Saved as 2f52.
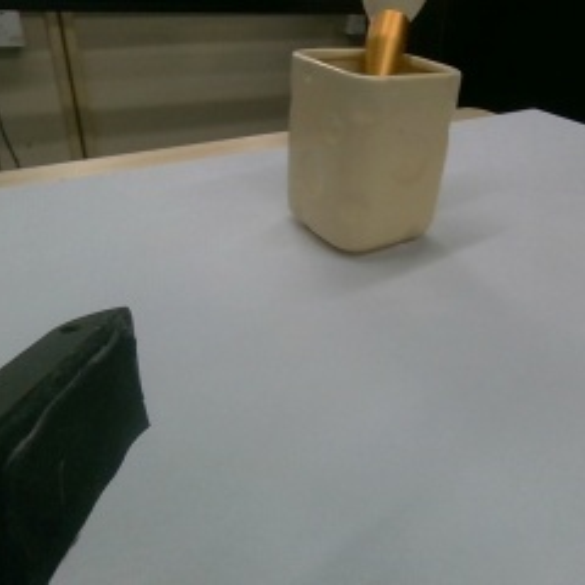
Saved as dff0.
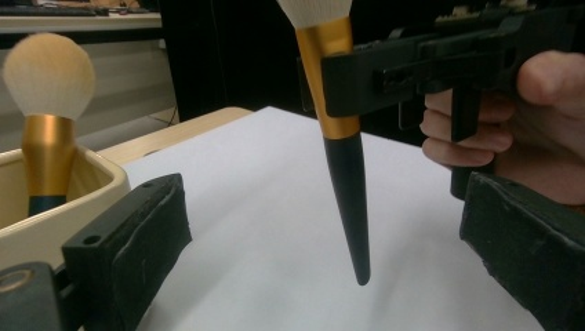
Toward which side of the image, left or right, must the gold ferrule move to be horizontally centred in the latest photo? Right
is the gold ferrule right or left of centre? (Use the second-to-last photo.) Right
